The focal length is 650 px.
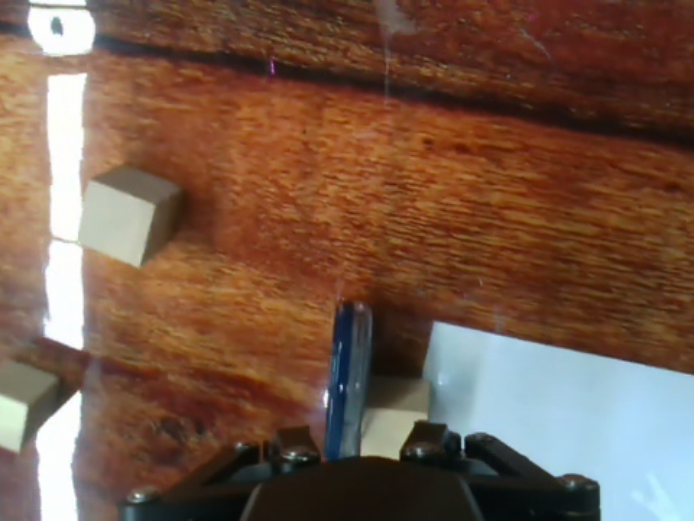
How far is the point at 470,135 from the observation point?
0.278 m

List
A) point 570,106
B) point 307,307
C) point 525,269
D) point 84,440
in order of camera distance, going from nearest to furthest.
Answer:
point 570,106
point 525,269
point 307,307
point 84,440

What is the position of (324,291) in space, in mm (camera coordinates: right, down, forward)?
(-11, 15, 313)

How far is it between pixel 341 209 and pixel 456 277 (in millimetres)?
61

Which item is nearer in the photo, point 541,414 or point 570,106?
point 570,106

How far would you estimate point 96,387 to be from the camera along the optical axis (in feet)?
1.149

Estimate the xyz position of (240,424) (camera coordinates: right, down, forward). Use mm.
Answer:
(-55, 86, 345)

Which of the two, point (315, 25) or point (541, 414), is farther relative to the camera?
point (541, 414)

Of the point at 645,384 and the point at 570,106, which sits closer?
the point at 570,106

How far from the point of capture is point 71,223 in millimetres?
319

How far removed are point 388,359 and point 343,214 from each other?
0.076 meters

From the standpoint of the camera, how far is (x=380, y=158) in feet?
0.942

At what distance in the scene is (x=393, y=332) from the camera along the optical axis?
1.030 ft

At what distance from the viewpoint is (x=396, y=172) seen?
288 mm

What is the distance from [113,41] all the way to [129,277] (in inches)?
4.32

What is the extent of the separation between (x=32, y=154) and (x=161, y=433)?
0.155m

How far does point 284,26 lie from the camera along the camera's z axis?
27.4cm

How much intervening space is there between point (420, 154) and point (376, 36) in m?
0.052

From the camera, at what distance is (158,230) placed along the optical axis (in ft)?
0.953

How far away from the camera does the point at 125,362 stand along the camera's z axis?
34.2 cm

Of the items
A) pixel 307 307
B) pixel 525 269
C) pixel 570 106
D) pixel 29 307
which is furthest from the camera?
pixel 29 307

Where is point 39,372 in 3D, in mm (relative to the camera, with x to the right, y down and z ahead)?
(-160, 58, 349)

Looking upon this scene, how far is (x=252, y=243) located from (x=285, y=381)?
0.242 feet
